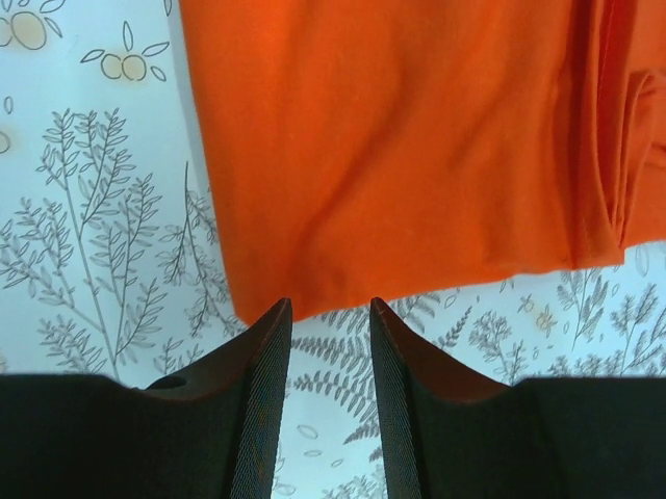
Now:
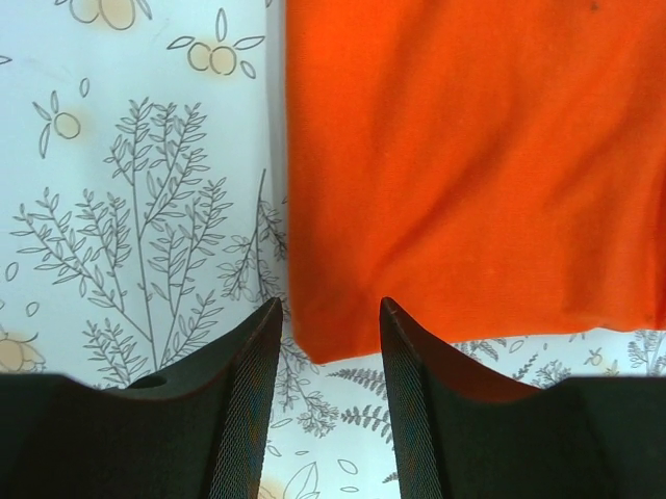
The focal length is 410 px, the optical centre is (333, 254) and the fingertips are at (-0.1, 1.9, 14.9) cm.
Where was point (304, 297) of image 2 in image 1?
[238, 275]
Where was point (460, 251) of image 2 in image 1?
[377, 216]
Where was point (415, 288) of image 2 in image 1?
[340, 255]
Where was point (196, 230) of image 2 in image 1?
[131, 224]
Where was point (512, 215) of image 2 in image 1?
[419, 178]
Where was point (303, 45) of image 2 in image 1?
[201, 44]
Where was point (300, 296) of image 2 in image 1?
[234, 275]
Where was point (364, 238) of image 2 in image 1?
[285, 213]
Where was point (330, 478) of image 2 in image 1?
[293, 445]
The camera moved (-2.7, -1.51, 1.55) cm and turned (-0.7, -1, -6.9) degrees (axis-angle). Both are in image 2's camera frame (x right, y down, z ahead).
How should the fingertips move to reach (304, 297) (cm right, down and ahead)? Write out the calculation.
Match in image 1: (238, 275)
Lens distortion: small
Without the rotation = (238, 275) rotated by (0.7, 1, 6.9) degrees = (244, 259)
Disparity in x = 244 - 304 = -60 px
Pixels from centre = 244 - 333 = -89 px
Depth = (focal length * move right - pixels from centre * move ahead) / disparity = (410 * (-2.7) - (-89) * 1.55) / (-60) = (-1107 - (-137.95)) / (-60) = -969.05 / (-60) = 16.2 cm
Right of the camera = (x - centre x) * depth / focal length = (304 - 333) * 16.2 / 410 = -1.1 cm
Down from the camera = (y - centre y) * depth / focal length = (297 - 254) * 16.2 / 410 = 1.7 cm
From the fingertips = (right, down, depth) - fingertips = (-1.1, 1.7, 16.2) - (-0.1, 1.9, 14.9) = (-1.0, -0.2, 1.3) cm
Is that point where the fingertips would close? maybe
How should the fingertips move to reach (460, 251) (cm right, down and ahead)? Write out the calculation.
Match in image 1: (377, 216)
Lens distortion: small
Without the rotation = (377, 216) rotated by (0.7, 1, 6.9) degrees = (389, 217)
Disparity in x = 389 - 460 = -71 px
Pixels from centre = 389 - 333 = 56 px
Depth = (focal length * move right - pixels from centre * move ahead) / disparity = (410 * (-2.7) - 56 * 1.55) / (-71) = (-1107 - 86.8) / (-71) = -1193.8 / (-71) = 16.8 cm
Right of the camera = (x - centre x) * depth / focal length = (460 - 333) * 16.8 / 410 = 5.2 cm
Down from the camera = (y - centre y) * depth / focal length = (251 - 254) * 16.8 / 410 = -0.1 cm
From the fingertips = (right, down, depth) - fingertips = (5.2, -0.1, 16.8) - (-0.1, 1.9, 14.9) = (5.3, -2.0, 1.9) cm
Is that point where the fingertips would close? no
